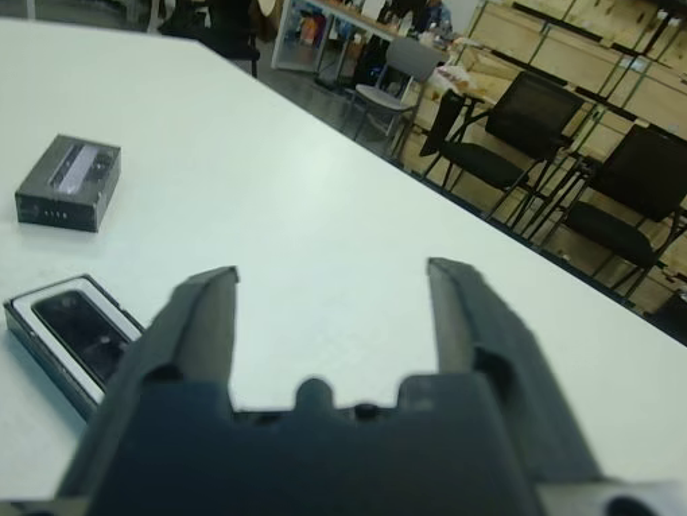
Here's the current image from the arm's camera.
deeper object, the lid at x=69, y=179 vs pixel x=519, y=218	pixel x=519, y=218
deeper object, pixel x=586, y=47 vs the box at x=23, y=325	pixel x=586, y=47
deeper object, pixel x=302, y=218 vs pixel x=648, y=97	pixel x=648, y=97
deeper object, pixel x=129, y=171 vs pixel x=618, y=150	pixel x=618, y=150
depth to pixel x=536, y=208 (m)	2.6
